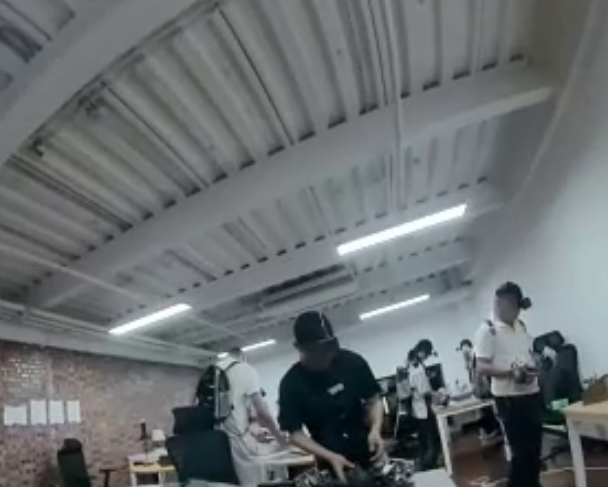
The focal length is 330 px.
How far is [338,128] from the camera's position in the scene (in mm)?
2584

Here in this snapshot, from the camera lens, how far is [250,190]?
260.4cm

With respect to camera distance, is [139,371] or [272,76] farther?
[139,371]

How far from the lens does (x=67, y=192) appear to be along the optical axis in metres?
2.171

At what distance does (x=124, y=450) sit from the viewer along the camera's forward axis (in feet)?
12.090

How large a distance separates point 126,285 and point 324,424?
10.946 feet

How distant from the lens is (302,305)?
493.9 centimetres

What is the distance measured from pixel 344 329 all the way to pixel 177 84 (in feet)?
14.776

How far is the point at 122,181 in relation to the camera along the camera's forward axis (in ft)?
7.694

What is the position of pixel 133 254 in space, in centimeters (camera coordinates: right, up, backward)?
(-148.8, -5.3, -269.5)

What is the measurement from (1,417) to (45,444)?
68.2cm

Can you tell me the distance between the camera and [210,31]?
1706 mm

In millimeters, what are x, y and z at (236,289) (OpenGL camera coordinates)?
(-838, -579, -4199)

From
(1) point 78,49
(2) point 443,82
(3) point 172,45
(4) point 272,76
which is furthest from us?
(2) point 443,82

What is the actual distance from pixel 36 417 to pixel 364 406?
371.1cm

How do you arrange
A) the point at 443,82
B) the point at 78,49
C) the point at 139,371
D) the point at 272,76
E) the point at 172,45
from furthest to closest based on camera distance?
the point at 139,371 → the point at 443,82 → the point at 272,76 → the point at 172,45 → the point at 78,49

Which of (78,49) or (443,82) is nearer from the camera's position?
(78,49)

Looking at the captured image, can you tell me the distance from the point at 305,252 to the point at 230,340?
196.4 centimetres

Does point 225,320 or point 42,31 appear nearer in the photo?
point 42,31

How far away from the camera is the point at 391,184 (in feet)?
11.349

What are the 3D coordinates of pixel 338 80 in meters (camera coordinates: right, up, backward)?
(0.264, 1.074, -2.278)

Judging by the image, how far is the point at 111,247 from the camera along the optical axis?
2783 mm

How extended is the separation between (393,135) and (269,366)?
161.57 inches
